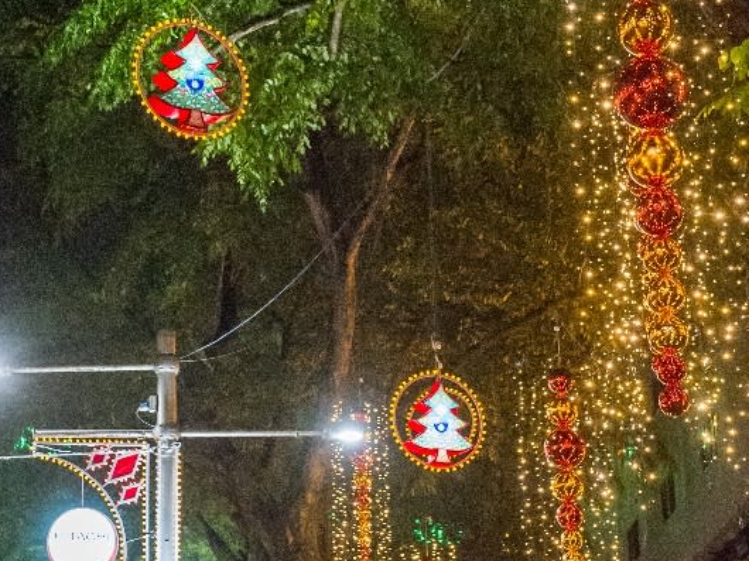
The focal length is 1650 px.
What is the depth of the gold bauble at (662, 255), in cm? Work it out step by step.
Endpoints: (639, 253), (682, 253)
Actual size ≈ 25.6 cm
Size in the image = 682 - 639 = 43 px
Distance = focal length * actual size / size in the image = 1650 * 25.6 / 43 = 982.3 cm
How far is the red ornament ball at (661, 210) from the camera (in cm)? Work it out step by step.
Endpoints: (659, 182), (659, 239)
Actual size ≈ 33.4 cm
Size in the image = 239 - 182 = 57 px
Distance = focal length * actual size / size in the image = 1650 * 33.4 / 57 = 966.8 cm
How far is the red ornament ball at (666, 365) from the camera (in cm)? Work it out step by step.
Endpoints: (668, 346), (668, 383)
Actual size ≈ 21.8 cm
Size in the image = 383 - 346 = 37 px
Distance = focal length * actual size / size in the image = 1650 * 21.8 / 37 = 972.2 cm
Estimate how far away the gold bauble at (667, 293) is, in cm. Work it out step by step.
Endpoints: (662, 270), (662, 312)
Actual size ≈ 25.2 cm
Size in the image = 312 - 270 = 42 px
Distance = focal length * actual size / size in the image = 1650 * 25.2 / 42 = 990.0 cm
